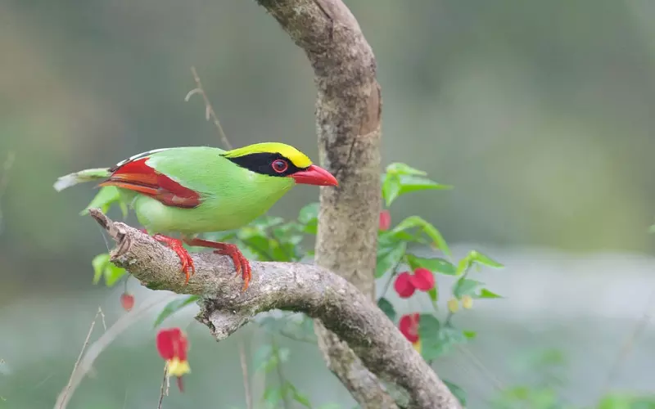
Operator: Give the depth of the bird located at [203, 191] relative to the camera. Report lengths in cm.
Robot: around 79.5 cm
